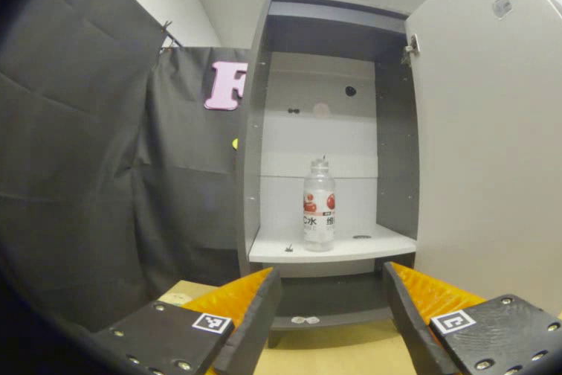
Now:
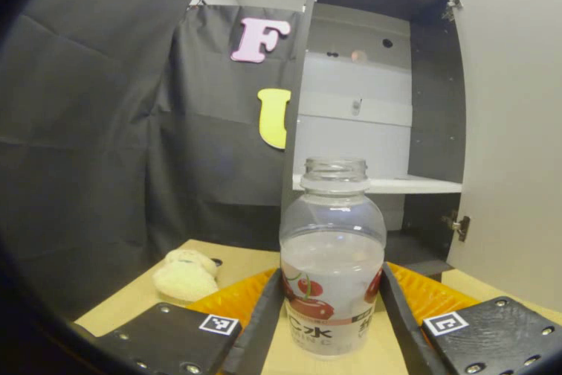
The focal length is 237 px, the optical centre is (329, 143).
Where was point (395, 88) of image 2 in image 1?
[360, 140]
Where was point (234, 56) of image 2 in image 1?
[207, 103]
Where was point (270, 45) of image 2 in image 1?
[241, 91]
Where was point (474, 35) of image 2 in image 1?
[430, 88]
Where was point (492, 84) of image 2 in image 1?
[446, 147]
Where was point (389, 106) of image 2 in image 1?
[354, 159]
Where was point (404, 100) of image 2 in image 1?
[369, 151]
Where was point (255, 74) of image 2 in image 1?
[229, 122]
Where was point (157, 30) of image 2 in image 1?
[131, 79]
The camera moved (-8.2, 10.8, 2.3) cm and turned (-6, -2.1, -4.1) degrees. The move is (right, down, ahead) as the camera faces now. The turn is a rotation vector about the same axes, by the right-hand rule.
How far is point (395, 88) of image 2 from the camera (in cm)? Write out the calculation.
Same point in image 1: (360, 140)
Lens distortion: too large to triangulate
Depth by eye ≈ 68.7 cm
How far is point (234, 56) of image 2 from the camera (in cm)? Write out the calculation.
Same point in image 1: (207, 103)
Lens distortion: too large to triangulate
Depth by eye ≈ 107.3 cm
